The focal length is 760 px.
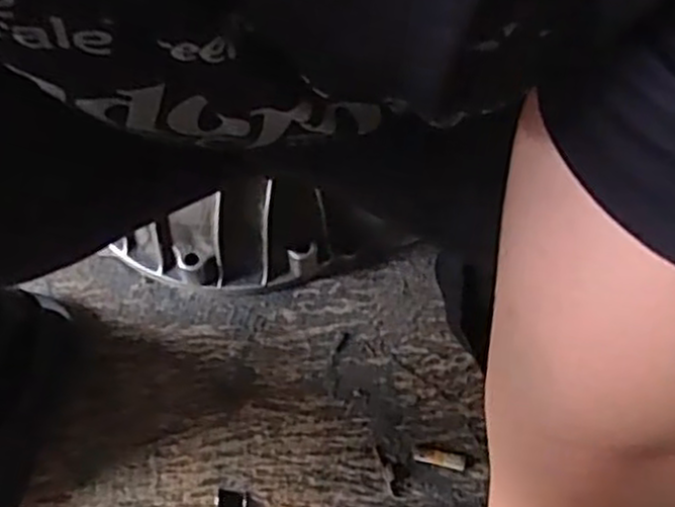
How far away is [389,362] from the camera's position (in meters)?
0.65

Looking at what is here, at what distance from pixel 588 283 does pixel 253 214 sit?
411mm

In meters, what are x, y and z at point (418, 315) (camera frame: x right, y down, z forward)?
(0.071, 0.054, 0.673)

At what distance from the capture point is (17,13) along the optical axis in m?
0.22

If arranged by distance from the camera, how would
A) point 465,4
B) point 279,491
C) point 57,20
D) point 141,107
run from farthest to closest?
point 279,491 → point 141,107 → point 57,20 → point 465,4

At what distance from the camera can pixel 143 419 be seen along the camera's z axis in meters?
0.62

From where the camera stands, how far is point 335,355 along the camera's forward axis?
654 mm

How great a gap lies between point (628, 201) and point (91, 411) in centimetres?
52.2

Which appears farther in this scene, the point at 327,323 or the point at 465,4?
the point at 327,323

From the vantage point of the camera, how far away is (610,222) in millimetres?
229

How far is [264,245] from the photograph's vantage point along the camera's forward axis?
2.120ft

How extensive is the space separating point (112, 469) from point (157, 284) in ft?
0.53

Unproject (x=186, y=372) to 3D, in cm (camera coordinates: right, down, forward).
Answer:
(-12.8, 10.1, 64.5)

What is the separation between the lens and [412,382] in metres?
0.65

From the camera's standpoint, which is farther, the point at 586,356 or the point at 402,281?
the point at 402,281

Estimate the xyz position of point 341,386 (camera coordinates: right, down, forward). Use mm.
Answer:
(3, 111, 641)

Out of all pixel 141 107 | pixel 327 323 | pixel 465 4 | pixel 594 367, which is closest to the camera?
pixel 465 4

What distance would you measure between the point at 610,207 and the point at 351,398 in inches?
17.05

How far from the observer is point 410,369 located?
25.59 inches

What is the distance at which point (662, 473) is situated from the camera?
0.26 meters

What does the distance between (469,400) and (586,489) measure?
1.207ft

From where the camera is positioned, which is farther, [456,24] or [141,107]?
[141,107]

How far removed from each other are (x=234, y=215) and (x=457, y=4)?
464 millimetres
